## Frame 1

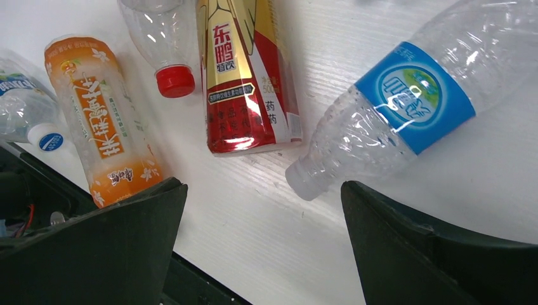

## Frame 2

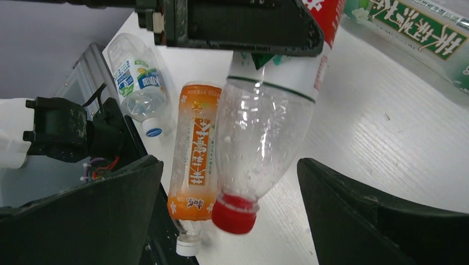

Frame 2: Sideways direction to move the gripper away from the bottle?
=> right
